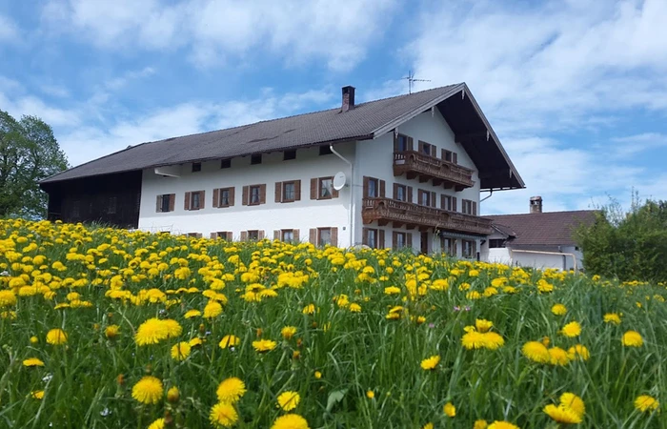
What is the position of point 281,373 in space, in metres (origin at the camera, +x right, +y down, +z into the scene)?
(-0.20, 0.62, 2.20)

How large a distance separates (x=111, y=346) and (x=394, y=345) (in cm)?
119

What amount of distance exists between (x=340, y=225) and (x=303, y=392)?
22.6 m

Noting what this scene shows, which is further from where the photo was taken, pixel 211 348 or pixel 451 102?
pixel 451 102

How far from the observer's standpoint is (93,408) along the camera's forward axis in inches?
76.5

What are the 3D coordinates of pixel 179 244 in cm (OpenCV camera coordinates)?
(-184, 36, 674)

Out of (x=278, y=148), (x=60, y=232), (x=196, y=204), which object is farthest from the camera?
(x=196, y=204)

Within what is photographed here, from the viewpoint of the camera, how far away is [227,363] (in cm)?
238

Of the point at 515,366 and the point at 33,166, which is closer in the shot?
the point at 515,366

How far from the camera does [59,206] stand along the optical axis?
1475 inches

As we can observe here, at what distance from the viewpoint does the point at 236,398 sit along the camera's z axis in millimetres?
1761

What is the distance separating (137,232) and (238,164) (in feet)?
69.8

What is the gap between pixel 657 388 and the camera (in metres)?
2.21

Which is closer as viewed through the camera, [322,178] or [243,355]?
[243,355]

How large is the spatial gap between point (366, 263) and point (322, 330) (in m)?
2.06

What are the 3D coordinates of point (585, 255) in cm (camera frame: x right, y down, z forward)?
(898, 148, 2012)

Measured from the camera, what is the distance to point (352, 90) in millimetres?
31484

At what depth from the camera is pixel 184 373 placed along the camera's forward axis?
2248 millimetres

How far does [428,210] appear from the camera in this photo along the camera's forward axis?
1085 inches

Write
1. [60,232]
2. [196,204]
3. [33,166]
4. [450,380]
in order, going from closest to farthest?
[450,380] < [60,232] < [196,204] < [33,166]

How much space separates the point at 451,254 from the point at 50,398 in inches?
221

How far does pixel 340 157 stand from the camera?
2425 cm

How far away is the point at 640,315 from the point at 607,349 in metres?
1.09
